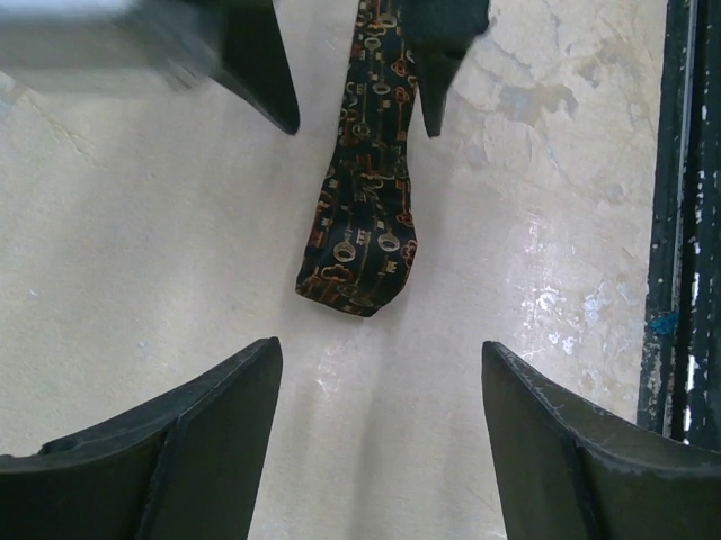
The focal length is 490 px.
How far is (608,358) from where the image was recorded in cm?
23.5

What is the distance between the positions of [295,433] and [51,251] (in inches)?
5.82

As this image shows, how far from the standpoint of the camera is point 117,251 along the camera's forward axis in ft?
0.814

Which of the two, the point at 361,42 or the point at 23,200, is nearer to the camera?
the point at 23,200

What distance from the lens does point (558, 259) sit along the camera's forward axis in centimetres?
25.0

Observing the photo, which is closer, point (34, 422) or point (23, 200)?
point (34, 422)

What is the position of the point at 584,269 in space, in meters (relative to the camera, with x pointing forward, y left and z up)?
(0.248, -0.119, 0.000)

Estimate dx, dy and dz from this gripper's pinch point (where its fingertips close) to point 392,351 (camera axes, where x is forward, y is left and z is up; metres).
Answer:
(0.087, -0.010, -0.014)

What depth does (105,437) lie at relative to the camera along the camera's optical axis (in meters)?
0.082

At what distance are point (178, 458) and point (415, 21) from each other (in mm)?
108

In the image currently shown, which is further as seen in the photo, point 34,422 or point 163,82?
point 163,82

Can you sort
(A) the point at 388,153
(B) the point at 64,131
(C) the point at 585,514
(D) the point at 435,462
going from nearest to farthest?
(C) the point at 585,514 → (D) the point at 435,462 → (A) the point at 388,153 → (B) the point at 64,131

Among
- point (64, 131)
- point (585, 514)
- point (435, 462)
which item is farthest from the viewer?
point (64, 131)

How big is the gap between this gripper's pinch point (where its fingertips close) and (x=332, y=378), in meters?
0.089

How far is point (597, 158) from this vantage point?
0.268m

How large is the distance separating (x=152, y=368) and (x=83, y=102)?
14.9 cm

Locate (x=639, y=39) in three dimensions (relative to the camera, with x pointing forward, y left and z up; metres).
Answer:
(0.293, -0.178, 0.147)

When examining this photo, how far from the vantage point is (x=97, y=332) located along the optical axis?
0.237 meters

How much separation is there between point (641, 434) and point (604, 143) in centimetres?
23.9

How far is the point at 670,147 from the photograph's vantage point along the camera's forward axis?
27.0 cm

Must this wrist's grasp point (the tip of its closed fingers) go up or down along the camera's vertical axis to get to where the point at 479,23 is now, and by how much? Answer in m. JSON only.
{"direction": "up", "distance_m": 0.086}

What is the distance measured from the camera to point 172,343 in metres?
0.235

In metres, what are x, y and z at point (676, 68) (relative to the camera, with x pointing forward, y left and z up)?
(0.287, -0.199, 0.127)

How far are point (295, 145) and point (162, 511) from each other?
0.215 meters

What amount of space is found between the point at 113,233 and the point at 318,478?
0.155 m

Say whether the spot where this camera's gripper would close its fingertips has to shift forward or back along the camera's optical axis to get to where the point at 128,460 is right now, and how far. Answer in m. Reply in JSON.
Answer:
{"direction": "back", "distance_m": 0.079}

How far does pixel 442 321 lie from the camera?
239mm
